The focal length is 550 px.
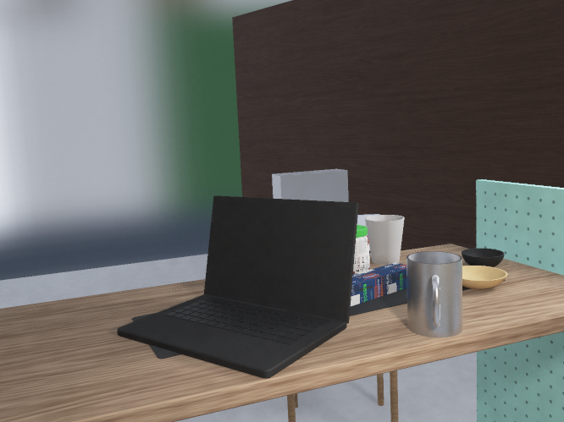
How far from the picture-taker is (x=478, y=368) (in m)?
1.53

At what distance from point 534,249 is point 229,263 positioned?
0.74 meters

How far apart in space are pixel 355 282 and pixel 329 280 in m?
0.11

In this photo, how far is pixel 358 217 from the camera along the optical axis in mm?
2338

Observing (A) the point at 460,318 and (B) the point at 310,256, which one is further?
(B) the point at 310,256

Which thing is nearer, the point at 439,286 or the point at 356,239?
the point at 439,286

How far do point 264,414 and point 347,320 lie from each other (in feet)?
5.60

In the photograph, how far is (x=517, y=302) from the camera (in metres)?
0.97

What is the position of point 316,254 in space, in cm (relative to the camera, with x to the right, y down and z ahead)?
(5.7, 7.2, 92.3)

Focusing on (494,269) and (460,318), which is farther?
(494,269)

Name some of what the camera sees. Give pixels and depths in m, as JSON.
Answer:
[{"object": "mug", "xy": [434, 293], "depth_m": 0.787}, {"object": "box", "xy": [378, 282], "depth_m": 1.020}, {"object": "bowl", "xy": [482, 275], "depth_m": 1.102}]

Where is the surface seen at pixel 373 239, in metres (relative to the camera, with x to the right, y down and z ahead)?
(0.209, 0.066, 1.260)

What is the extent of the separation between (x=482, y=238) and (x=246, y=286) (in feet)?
2.47

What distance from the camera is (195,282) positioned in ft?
3.90

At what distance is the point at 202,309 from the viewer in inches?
38.10

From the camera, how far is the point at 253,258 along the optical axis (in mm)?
1000

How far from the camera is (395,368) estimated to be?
0.79 m

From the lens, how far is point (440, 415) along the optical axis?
234.8 cm
